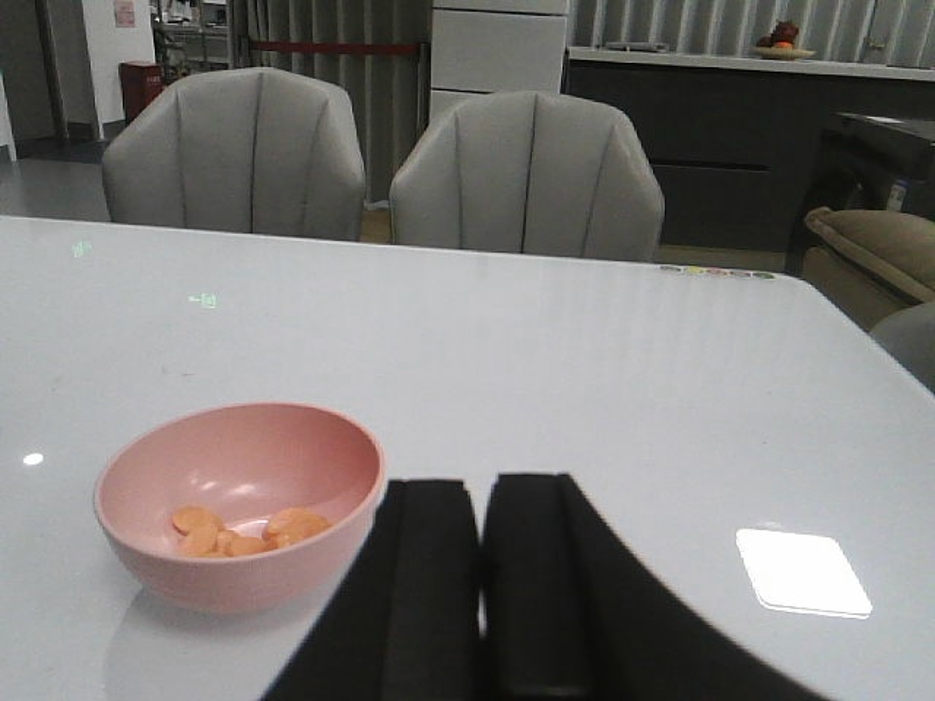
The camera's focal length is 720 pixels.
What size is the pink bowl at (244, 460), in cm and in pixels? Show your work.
Actual span ~ 12.3 cm
Edge pixels: (111, 545), (383, 467)
Span in the image = sqrt((383 - 111)**2 + (545 - 467)**2) = 283 px
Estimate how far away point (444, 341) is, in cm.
65.2
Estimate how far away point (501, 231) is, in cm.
133.7
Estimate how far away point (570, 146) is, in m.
1.293
